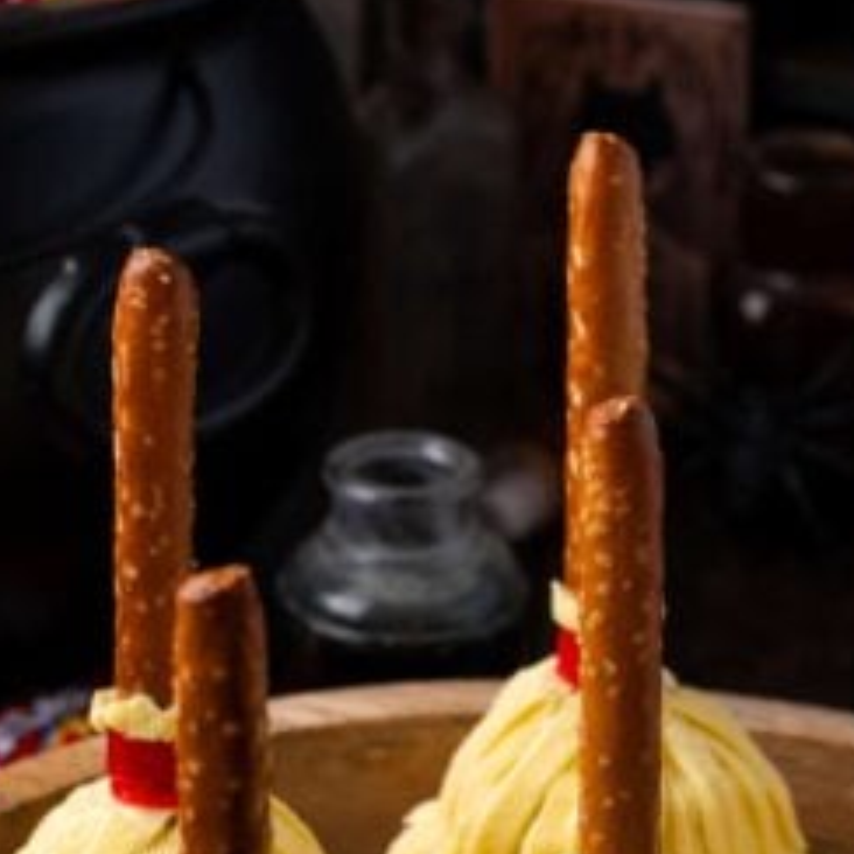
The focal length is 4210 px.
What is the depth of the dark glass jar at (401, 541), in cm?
115.7
